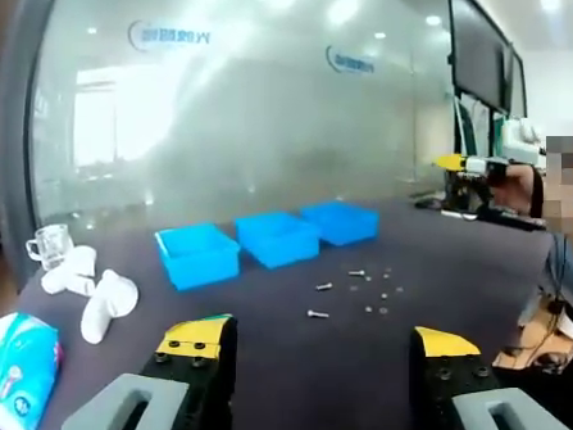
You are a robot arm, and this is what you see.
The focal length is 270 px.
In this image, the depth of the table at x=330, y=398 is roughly 19.2 centimetres.
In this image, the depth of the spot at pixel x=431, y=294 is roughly 33.4 centimetres.
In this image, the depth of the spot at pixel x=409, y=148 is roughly 113.3 centimetres.
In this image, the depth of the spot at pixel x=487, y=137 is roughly 116.8 centimetres.
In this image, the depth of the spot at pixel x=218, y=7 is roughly 59.8 centimetres.
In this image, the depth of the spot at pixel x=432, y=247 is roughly 50.1 centimetres.
